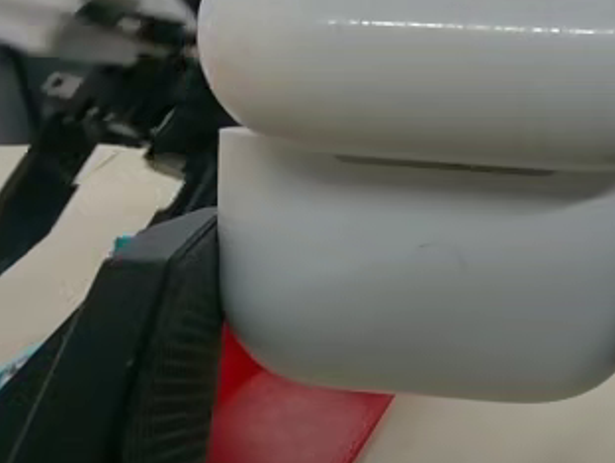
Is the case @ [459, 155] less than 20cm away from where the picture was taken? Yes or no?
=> Yes
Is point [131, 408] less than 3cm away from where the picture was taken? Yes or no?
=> No
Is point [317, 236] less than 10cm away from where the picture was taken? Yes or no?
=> Yes
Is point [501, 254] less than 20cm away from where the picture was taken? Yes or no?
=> Yes
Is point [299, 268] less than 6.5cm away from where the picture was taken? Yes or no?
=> No
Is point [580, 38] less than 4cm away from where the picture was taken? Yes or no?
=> No
